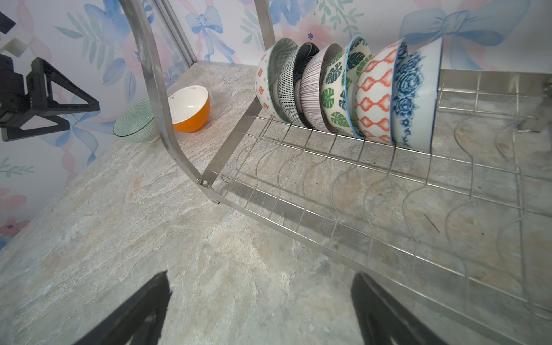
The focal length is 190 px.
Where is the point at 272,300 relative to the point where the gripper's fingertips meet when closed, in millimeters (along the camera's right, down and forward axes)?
(15, 96, 141)

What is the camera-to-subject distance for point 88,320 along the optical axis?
0.920 ft

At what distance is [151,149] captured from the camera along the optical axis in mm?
459

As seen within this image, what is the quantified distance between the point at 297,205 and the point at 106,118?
0.60 m

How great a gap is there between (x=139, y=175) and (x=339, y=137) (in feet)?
1.36

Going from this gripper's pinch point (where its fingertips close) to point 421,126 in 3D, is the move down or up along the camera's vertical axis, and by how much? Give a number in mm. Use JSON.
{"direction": "up", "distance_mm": 95}

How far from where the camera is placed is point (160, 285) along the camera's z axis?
7.8cm

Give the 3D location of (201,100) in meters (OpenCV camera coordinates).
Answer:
(-0.136, -0.156, 0.446)

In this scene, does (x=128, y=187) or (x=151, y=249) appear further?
(x=128, y=187)

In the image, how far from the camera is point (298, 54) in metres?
0.26

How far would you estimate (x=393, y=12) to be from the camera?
0.33 metres

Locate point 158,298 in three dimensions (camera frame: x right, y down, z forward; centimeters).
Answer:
(-3.9, 4.5, 7.3)

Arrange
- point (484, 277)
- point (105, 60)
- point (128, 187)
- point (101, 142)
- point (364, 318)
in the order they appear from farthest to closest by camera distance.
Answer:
1. point (101, 142)
2. point (105, 60)
3. point (128, 187)
4. point (484, 277)
5. point (364, 318)

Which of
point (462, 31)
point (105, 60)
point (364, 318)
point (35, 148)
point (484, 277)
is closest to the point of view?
point (364, 318)

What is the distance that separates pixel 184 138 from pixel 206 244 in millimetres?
253

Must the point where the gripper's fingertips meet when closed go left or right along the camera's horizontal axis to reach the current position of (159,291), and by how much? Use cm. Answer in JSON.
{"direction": "left", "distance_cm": 3.8}

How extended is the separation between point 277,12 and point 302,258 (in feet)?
1.57

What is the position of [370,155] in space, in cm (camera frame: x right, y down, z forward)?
(17.2, -2.4, 30.3)

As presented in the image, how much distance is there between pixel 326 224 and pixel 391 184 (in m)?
0.11

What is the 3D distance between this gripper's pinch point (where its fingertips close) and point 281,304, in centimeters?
16.9

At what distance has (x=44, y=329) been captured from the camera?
28.9 cm

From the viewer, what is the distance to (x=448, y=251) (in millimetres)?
216

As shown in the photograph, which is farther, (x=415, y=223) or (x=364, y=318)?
(x=415, y=223)

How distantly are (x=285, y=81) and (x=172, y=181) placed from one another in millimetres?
277

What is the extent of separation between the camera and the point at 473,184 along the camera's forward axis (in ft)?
0.81

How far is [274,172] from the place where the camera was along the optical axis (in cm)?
33.4

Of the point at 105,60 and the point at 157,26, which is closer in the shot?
the point at 105,60
